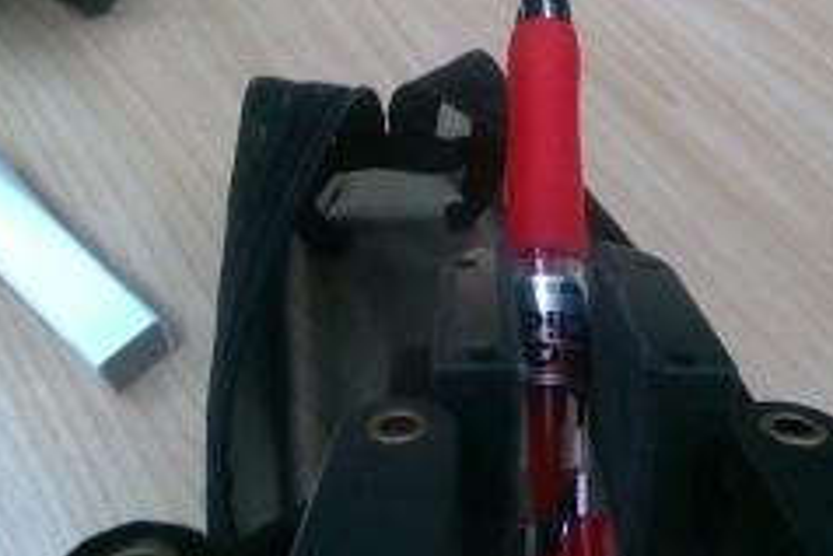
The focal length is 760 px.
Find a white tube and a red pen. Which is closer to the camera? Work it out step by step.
White tube: at (22, 253), depth ≈ 19.3 cm
Red pen: at (544, 173), depth ≈ 12.7 cm
Depths: 12.7 < 19.3
Closer: red pen
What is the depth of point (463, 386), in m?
0.078
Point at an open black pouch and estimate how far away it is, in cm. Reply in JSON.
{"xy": [313, 312], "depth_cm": 21.4}
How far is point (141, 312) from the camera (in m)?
0.188
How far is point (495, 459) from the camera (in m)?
0.080
